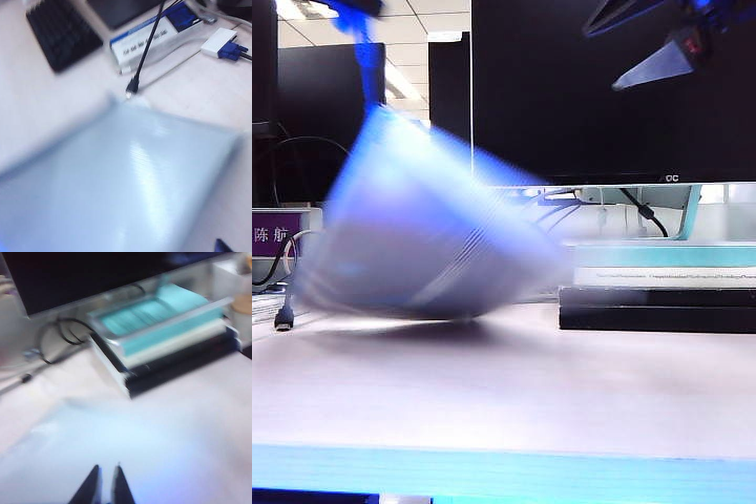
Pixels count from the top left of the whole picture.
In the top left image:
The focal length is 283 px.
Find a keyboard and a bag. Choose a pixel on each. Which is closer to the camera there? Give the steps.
Keyboard: at (62, 28), depth ≈ 72.5 cm
Bag: at (118, 184), depth ≈ 43.7 cm
Compare the depths: 43.7 < 72.5
Closer to the camera: bag
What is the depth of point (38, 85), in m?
0.676
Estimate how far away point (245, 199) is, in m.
0.361
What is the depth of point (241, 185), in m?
0.374
